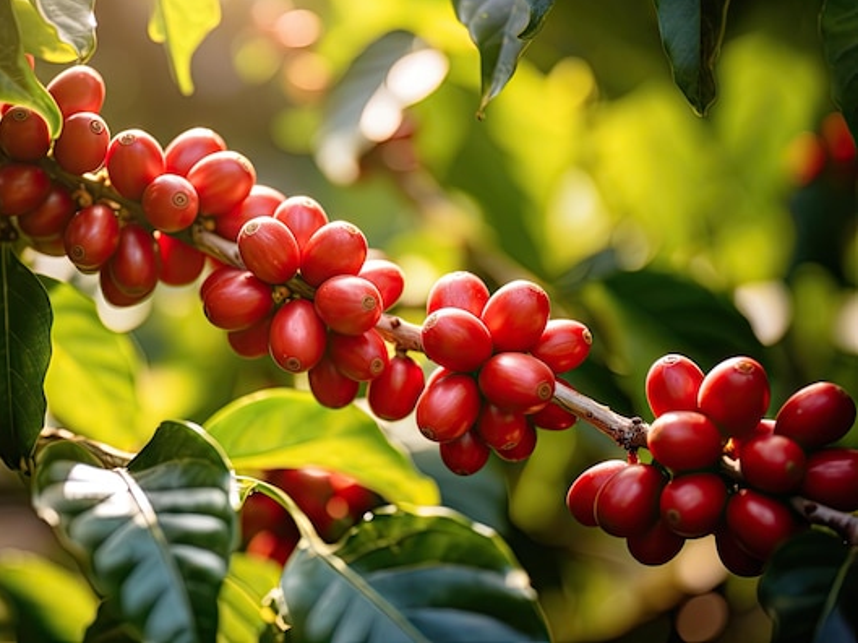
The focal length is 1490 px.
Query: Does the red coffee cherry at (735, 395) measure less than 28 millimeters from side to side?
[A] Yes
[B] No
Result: [A]
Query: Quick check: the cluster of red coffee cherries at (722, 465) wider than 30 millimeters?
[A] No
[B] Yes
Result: [B]
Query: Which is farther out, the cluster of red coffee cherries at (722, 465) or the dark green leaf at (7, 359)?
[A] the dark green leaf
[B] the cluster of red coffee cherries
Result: [A]
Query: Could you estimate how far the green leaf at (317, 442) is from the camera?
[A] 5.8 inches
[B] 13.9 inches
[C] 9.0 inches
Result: [B]
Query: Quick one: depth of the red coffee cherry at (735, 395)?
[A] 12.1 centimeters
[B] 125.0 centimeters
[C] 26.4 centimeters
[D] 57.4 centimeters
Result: [C]
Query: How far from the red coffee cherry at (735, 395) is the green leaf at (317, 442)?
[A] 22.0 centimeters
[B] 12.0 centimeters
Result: [B]
